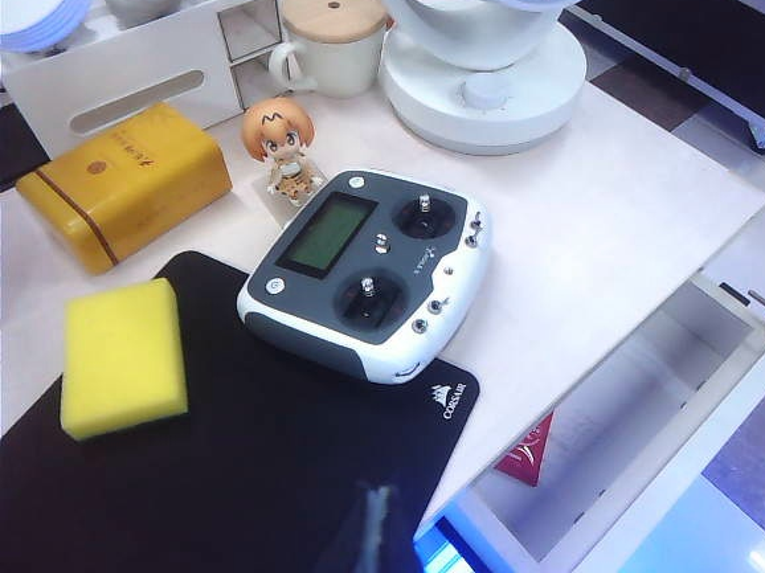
In the frame, the cleaning sponge relative to the white remote controller is on the left.
Taking the small figurine as reference, the cleaning sponge appears on the left side in the photo.
For the white remote controller to get to the golden-yellow case at column 126, row 183, it must be dragged across the image to the left.
Vertical direction in the photo, the golden-yellow case at column 126, row 183 to the cleaning sponge: down.
Along the image's vertical axis, the white remote controller is displaced from the golden-yellow case at column 126, row 183 in this direction: down.
